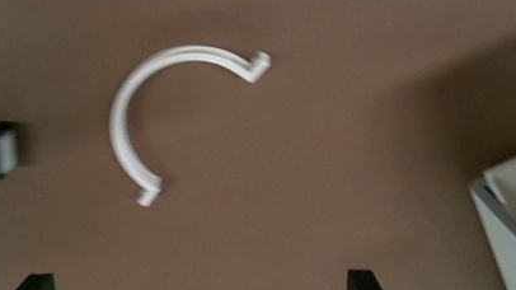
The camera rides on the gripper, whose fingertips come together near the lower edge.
- The white curved clip at 121,118 — how far ahead of the fingertips along the approach axis? No need to be exact.
- It's 318 mm.
- Is the white curved clip at 121,118 to the gripper's left or to its right?
- Should be left.
- In the image seen by the wrist camera, must the arm shift upward or downward to aim at the white curved clip at 121,118?
- It has to go up to point at the white curved clip at 121,118.
